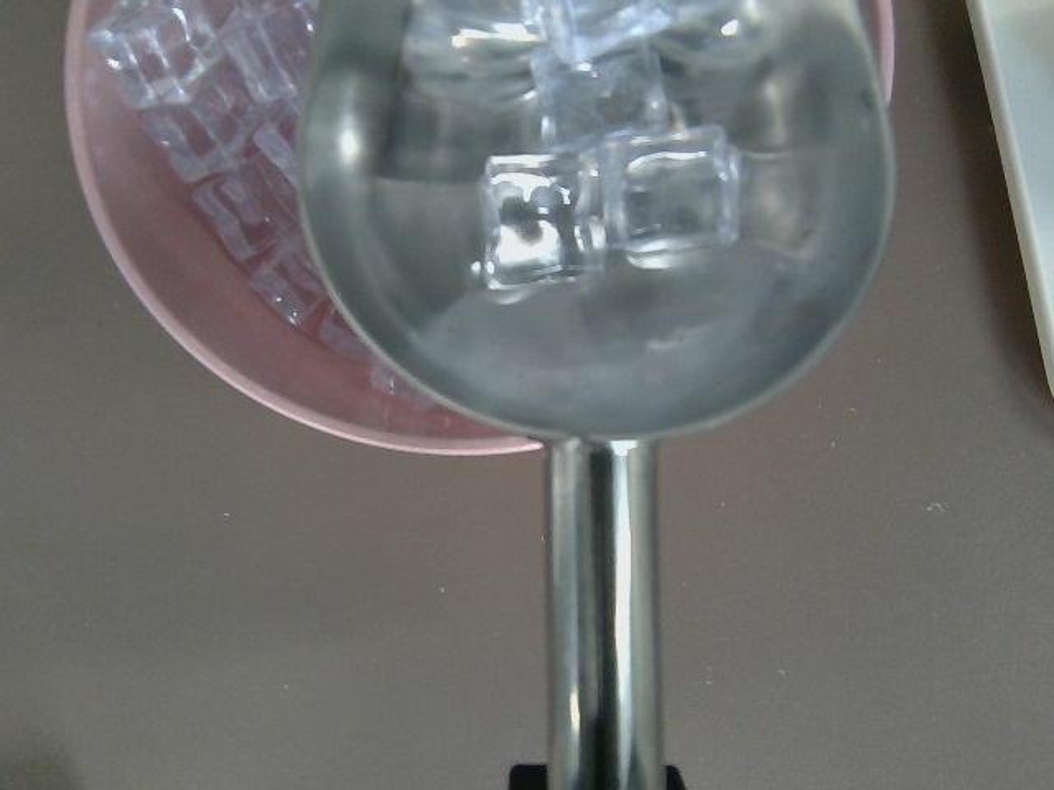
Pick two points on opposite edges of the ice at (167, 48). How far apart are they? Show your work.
True size ≈ 2.8 cm
Edge pixels: (106, 58), (218, 41)
Size in the image = sqrt((218 - 106)^2 + (58 - 41)^2) = 113 px
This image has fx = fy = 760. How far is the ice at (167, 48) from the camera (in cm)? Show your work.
Distance = focal length * true size / size in the image = 760 * 2.8 / 113 = 18.8 cm
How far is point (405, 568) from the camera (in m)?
0.267
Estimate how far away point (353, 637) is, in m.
0.265
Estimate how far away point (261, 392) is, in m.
0.181
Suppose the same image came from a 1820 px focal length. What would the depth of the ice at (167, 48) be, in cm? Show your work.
Distance = focal length * true size / size in the image = 1820 * 2.8 / 113 = 45.1 cm
